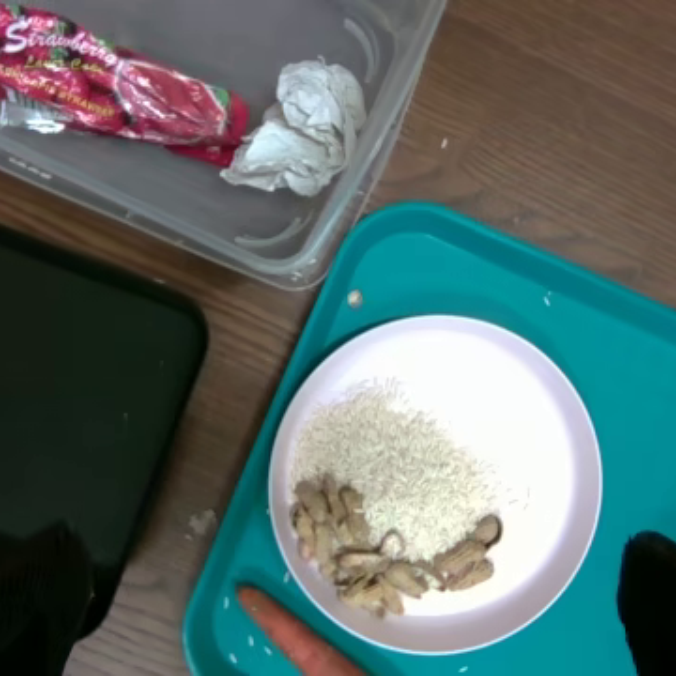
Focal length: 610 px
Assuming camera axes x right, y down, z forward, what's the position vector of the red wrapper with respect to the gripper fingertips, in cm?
(-14.3, -16.5, 21.4)

